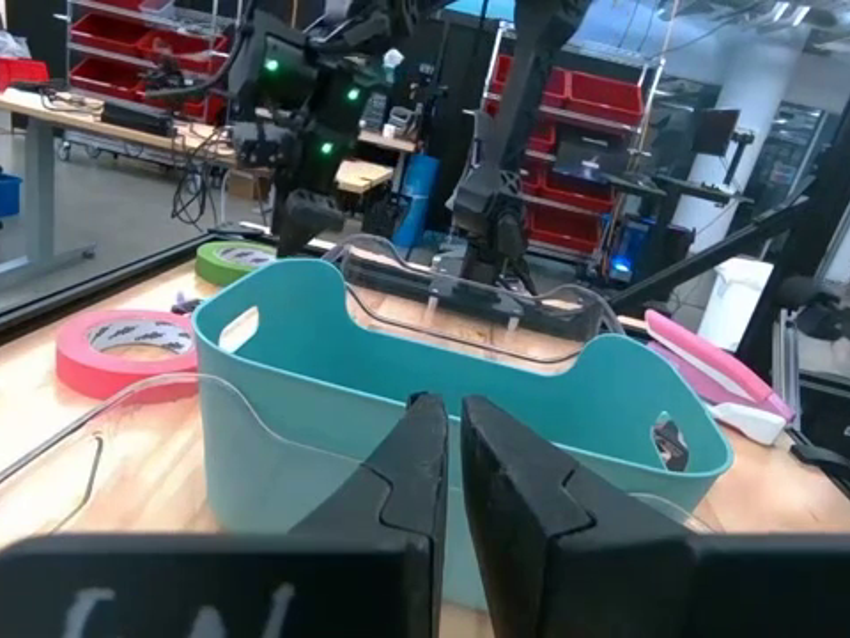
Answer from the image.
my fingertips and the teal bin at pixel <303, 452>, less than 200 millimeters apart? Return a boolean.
true

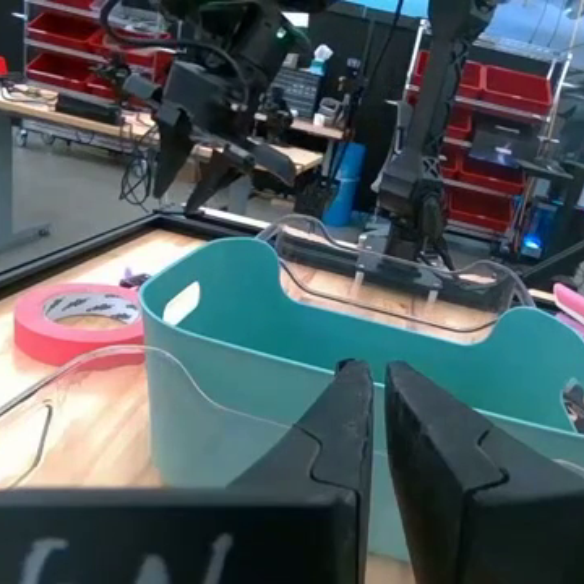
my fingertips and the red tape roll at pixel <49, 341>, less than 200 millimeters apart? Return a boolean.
false

